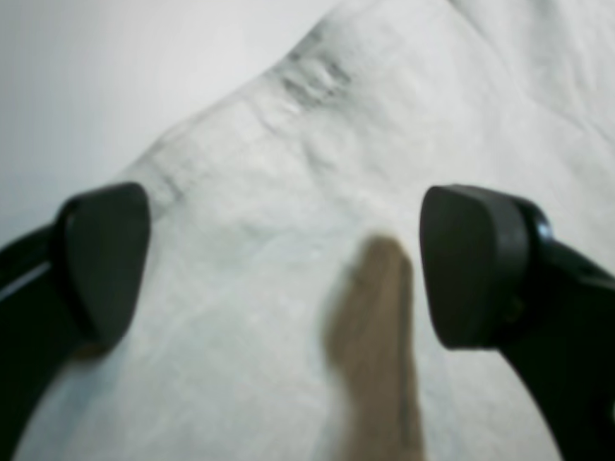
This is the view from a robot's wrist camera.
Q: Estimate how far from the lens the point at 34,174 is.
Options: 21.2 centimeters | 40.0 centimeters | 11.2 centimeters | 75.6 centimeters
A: 11.2 centimeters
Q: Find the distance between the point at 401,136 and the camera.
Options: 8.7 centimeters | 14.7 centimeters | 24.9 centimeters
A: 14.7 centimeters
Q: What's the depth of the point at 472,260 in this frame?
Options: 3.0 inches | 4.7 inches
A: 3.0 inches
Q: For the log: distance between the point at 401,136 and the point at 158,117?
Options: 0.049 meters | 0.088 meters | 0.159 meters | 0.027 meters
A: 0.088 meters
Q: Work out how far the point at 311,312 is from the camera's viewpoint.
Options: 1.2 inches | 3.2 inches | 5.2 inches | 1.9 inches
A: 5.2 inches
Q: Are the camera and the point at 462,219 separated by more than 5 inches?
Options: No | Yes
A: No
